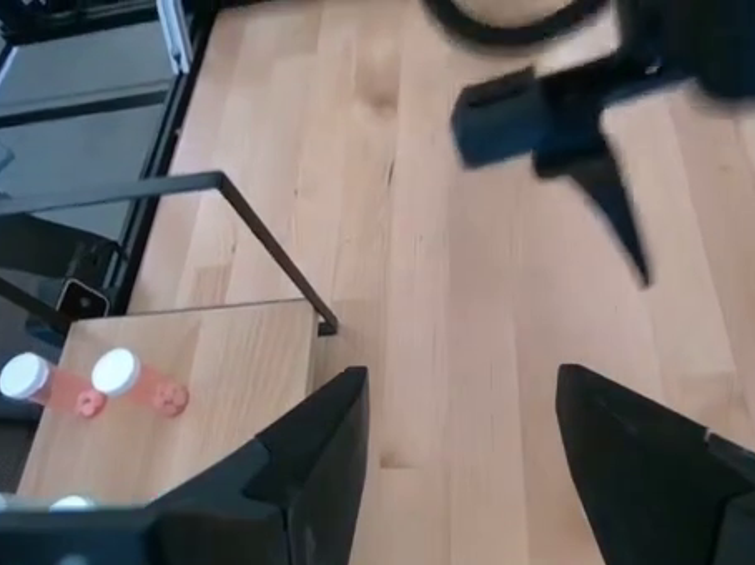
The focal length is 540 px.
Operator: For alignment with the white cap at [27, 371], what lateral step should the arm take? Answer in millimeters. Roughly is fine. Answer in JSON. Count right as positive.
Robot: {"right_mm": -250}
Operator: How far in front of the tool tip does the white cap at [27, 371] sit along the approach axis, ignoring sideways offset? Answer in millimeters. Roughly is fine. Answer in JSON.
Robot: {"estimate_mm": 189}
